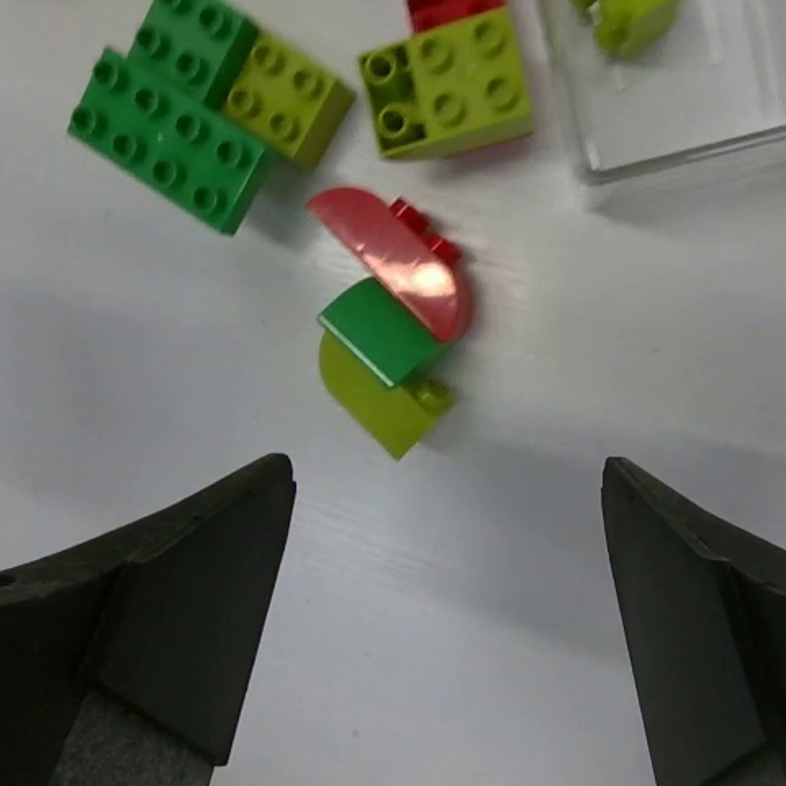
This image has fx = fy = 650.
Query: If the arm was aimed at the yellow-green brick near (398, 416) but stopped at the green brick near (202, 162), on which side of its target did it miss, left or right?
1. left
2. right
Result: 1
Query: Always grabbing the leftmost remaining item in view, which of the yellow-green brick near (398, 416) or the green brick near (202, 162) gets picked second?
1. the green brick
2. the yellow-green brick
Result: 2
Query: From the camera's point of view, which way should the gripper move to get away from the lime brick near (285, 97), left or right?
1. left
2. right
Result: 2
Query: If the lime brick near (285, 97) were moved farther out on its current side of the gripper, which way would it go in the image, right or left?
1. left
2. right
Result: 1
